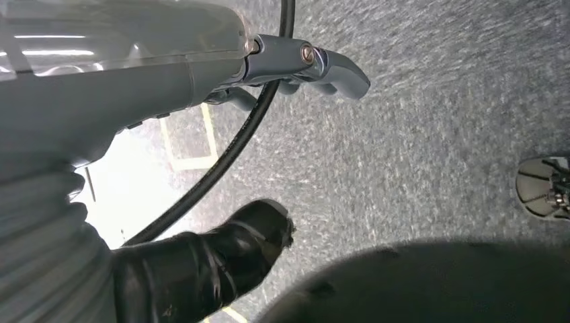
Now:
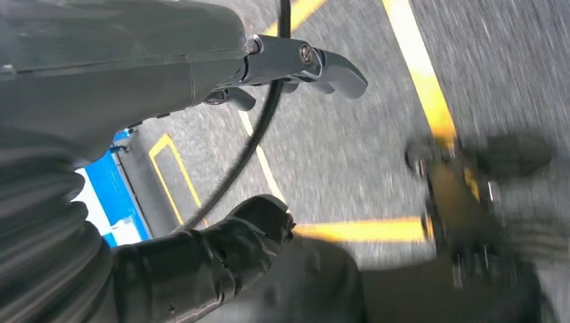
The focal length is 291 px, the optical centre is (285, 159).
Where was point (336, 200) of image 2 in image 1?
[430, 215]
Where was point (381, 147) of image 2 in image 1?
[492, 122]
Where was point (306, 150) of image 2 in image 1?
[377, 155]
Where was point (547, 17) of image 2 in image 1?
out of view
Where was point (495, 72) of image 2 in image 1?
out of view
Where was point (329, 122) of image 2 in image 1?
[406, 109]
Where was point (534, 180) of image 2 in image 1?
out of view
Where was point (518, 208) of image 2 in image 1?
out of view
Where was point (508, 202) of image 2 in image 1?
out of view
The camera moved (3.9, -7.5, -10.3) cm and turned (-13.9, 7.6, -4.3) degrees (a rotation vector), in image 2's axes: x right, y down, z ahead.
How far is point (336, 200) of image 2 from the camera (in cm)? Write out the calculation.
Same point in image 1: (430, 215)
Lens distortion: small
Corrected for the turn = (430, 215) rotated by (13.9, -7.6, 4.3) degrees = (381, 151)
Parallax in y = 151 − 200 = -49 px
Pixels from centre = 151 − 159 = -8 px
Depth = (focal length × move down − pixels from centre × move ahead) / parallax = (291 × (-7.5) − (-8) × (-10.3)) / (-49) = (-2182.5 − 82.4) / (-49) = -2264.9 / (-49) = 46.2 cm
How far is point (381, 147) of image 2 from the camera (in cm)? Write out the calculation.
Same point in image 1: (492, 122)
Lens distortion: small
Corrected for the turn = (492, 122) rotated by (13.9, -7.6, 4.3) degrees = (452, 67)
Parallax in y = 67 − 147 = -80 px
Pixels from centre = 67 − 159 = -92 px
Depth = (focal length × move down − pixels from centre × move ahead) / parallax = (291 × (-7.5) − (-92) × (-10.3)) / (-80) = (-2182.5 − 947.6) / (-80) = -3130.1 / (-80) = 39.1 cm
